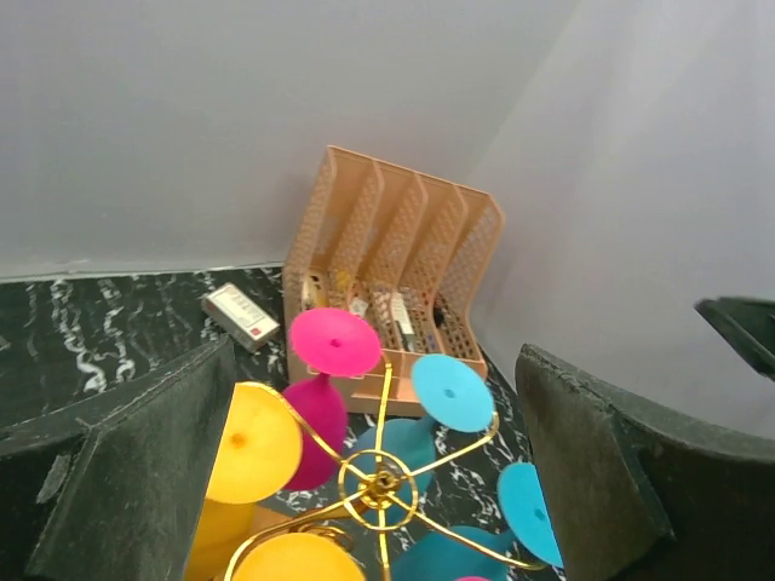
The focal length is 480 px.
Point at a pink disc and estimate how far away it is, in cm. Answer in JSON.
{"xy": [334, 341], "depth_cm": 38.5}
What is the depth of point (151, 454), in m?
0.10
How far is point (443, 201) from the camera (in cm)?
86.8
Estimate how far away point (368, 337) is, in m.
0.39
